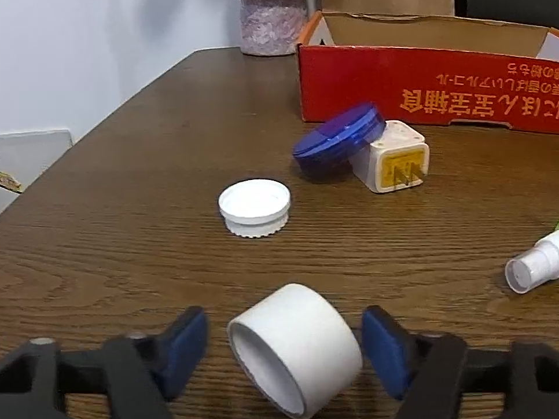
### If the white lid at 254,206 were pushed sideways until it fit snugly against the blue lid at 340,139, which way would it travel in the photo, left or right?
right

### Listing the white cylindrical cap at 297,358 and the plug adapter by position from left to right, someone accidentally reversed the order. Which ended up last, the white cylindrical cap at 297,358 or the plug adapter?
the white cylindrical cap

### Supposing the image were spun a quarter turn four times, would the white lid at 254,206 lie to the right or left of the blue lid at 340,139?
left

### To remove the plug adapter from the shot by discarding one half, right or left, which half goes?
right

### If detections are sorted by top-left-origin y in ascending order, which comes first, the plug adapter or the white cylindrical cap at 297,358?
the plug adapter

